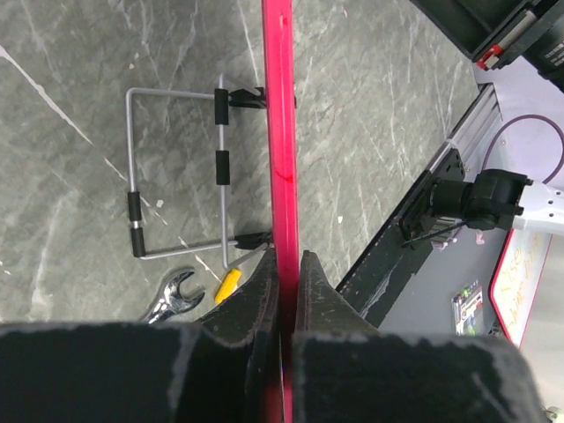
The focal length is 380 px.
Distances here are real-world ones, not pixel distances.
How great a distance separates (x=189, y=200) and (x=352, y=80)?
27.0 centimetres

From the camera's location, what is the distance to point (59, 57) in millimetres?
306

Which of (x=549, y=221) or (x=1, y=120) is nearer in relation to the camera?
(x=1, y=120)

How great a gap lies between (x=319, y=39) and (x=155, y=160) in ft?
0.813

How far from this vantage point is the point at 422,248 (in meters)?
0.642

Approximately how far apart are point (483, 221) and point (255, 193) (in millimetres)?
345

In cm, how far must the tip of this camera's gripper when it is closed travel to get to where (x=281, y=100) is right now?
7.0

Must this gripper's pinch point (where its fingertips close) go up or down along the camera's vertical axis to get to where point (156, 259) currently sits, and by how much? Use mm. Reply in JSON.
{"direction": "down", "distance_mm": 27}

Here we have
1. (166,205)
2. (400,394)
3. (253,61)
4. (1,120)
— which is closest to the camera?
(400,394)

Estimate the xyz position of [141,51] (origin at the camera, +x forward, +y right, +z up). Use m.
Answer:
(0.341, -0.121, 0.139)

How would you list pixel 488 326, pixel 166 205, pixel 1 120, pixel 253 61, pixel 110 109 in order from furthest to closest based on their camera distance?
pixel 488 326 > pixel 253 61 > pixel 166 205 > pixel 110 109 > pixel 1 120

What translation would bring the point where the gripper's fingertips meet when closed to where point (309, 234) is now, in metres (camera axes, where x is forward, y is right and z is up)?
(0.336, 0.030, -0.011)

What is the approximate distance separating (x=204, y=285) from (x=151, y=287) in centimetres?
5.6

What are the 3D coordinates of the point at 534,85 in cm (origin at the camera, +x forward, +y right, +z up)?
(68.7, 48.4, 24.3)

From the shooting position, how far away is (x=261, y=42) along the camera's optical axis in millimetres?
409

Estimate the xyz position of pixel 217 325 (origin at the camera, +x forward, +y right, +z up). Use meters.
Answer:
(0.078, -0.013, -0.023)

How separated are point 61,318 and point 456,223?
1.784 ft

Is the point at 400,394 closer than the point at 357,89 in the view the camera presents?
Yes

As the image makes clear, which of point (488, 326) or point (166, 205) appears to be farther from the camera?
point (488, 326)

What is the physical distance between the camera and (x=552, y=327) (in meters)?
1.504

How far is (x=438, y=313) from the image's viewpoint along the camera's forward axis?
0.704 metres

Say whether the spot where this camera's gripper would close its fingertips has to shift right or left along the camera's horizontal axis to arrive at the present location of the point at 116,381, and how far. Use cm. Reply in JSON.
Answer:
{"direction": "left", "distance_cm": 2.0}

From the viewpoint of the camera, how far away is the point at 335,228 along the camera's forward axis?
0.512 meters

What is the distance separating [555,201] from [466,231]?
0.813ft

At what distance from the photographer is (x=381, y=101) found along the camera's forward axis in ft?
1.759

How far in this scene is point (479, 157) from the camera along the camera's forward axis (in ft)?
2.410

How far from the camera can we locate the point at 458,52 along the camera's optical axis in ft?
2.111
